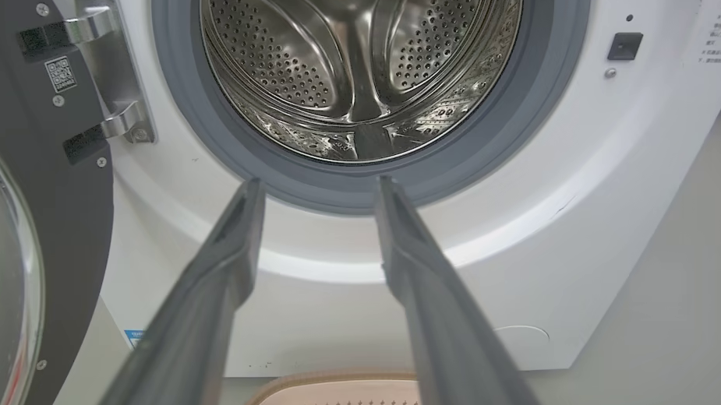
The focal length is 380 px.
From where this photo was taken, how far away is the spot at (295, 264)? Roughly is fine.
438 mm
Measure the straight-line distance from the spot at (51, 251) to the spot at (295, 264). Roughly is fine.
234 mm
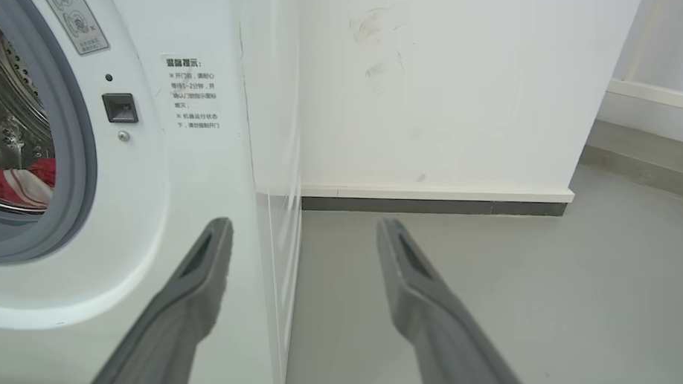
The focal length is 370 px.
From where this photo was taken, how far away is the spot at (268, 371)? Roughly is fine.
406 mm
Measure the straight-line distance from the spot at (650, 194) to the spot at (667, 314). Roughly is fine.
519 mm
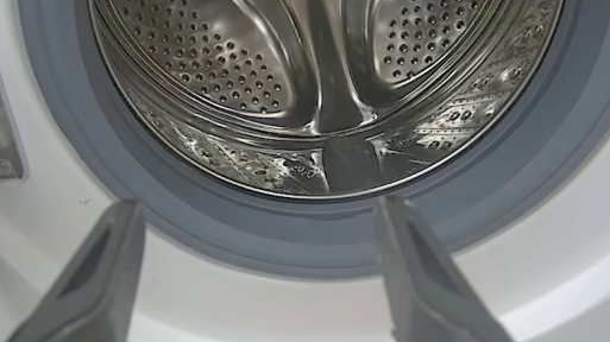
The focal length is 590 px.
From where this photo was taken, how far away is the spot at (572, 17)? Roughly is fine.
365 mm
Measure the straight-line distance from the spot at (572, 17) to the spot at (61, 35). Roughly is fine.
298 mm
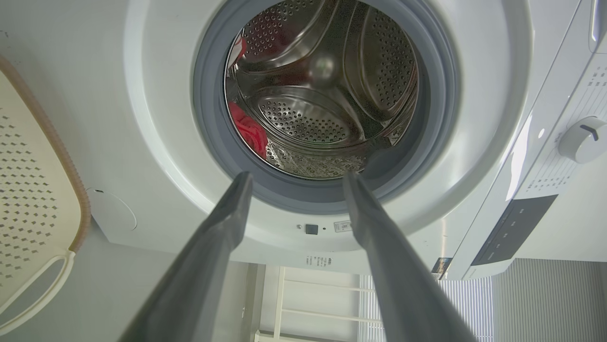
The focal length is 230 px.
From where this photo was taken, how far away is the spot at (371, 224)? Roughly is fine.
79 mm
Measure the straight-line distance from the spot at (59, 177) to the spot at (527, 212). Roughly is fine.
685 mm
